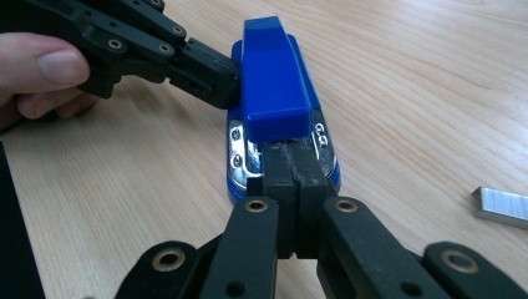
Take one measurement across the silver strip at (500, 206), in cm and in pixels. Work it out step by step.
True size ≈ 1.4 cm
Endpoints: (497, 222), (504, 191)
Size in the image = √((504 − 497)² + (222 − 191)²) = 32 px
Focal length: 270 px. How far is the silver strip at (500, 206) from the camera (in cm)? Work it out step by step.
Depth = focal length × true size ÷ size in the image = 270 × 1.4 ÷ 32 = 11.8 cm
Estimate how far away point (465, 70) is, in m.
0.178
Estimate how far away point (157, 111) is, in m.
0.183
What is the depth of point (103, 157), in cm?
16.6
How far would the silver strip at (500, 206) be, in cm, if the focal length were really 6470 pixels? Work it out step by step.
Depth = focal length × true size ÷ size in the image = 6470 × 1.4 ÷ 32 = 283.1 cm
